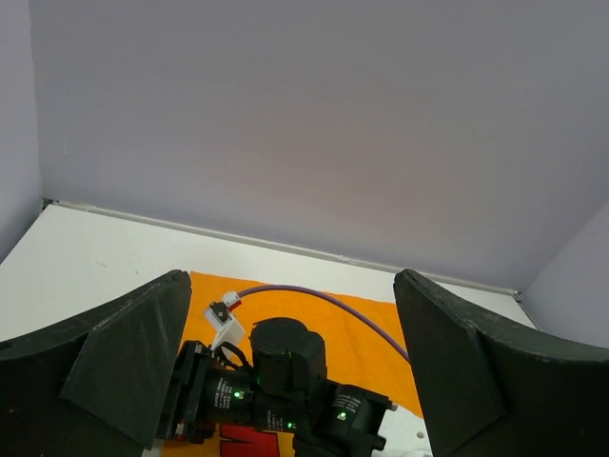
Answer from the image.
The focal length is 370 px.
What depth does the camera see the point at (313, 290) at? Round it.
Approximately 28 inches.

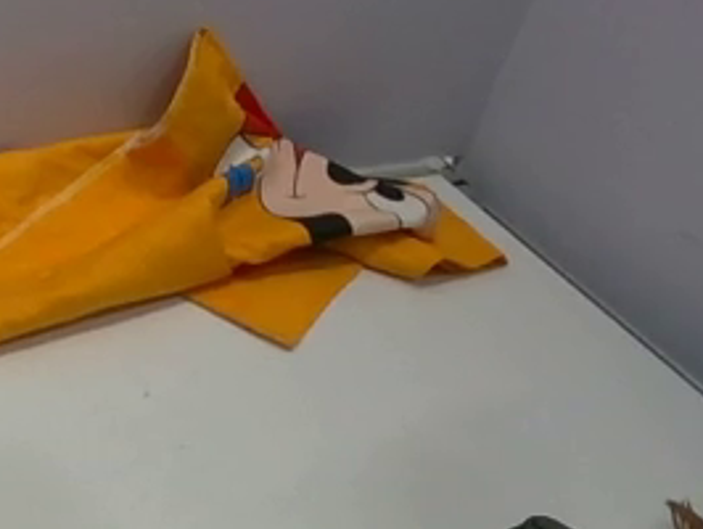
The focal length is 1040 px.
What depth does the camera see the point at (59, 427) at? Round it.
Approximately 24 inches.

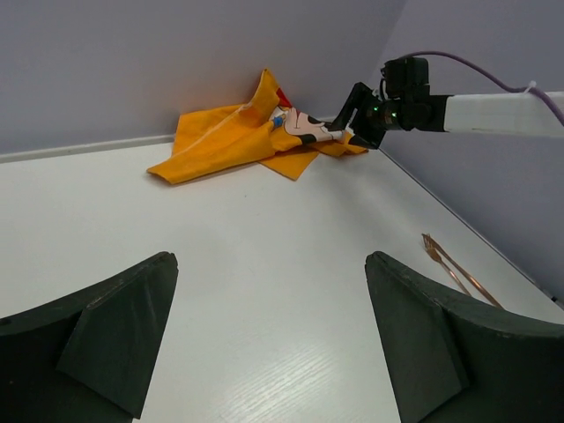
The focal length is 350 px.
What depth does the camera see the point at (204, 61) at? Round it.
Approximately 26 inches.

